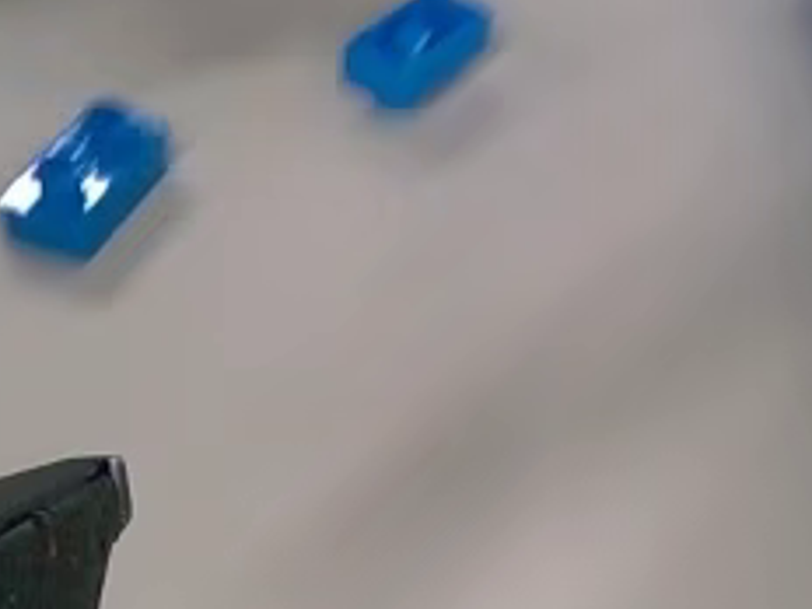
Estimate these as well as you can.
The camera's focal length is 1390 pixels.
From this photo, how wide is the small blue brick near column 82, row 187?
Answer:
That'd be about 1.7cm.
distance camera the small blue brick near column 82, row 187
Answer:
Estimated at 22.9cm.
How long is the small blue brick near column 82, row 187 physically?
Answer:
Approximately 3.0cm.
